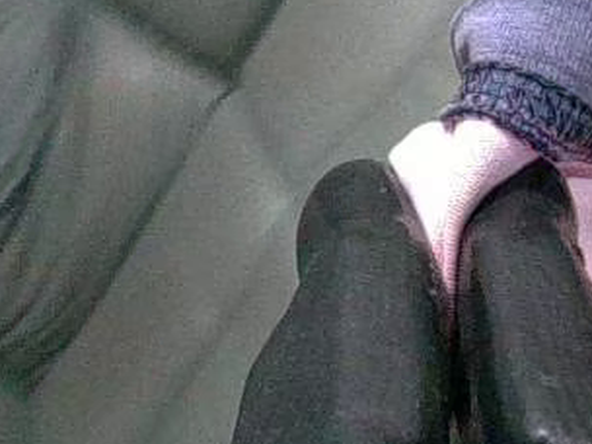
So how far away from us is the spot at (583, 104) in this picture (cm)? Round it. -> 8 cm
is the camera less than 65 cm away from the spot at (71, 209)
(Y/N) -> N
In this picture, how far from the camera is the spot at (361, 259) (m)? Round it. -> 0.07 m
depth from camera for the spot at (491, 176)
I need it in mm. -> 79 mm
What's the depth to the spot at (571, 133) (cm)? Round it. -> 8 cm
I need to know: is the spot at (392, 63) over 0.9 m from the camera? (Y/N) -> N
